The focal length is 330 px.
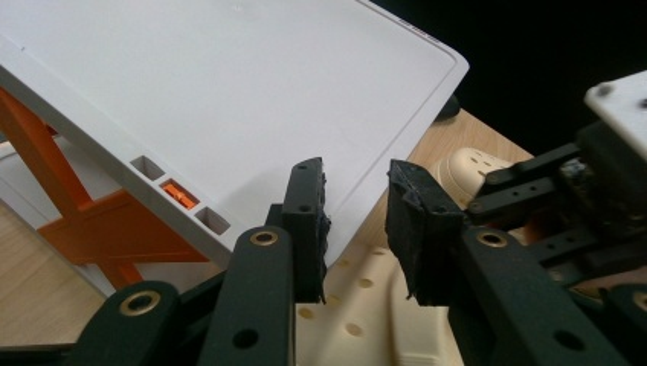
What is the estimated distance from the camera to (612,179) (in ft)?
0.55

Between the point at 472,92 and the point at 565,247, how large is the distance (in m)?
0.76

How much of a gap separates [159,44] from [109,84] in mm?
34

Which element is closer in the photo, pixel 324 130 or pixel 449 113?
pixel 324 130

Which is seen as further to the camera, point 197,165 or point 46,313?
point 46,313

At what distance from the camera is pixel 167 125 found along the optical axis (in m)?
0.12

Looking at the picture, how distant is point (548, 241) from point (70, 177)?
23.1cm

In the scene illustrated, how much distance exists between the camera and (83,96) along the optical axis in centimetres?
11.0

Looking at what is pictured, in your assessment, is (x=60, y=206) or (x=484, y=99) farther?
(x=484, y=99)

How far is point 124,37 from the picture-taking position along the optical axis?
0.447ft

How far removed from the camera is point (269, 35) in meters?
0.18

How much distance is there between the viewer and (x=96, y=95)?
0.11 meters

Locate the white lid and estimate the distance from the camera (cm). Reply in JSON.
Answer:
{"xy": [229, 98], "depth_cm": 13.5}

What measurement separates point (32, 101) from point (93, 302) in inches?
6.53

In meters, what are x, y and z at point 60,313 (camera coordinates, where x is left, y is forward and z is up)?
(0.167, 0.209, -0.084)

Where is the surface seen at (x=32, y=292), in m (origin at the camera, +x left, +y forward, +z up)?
(0.187, 0.212, -0.071)

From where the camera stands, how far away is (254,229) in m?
0.07

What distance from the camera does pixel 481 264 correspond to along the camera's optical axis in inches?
2.48
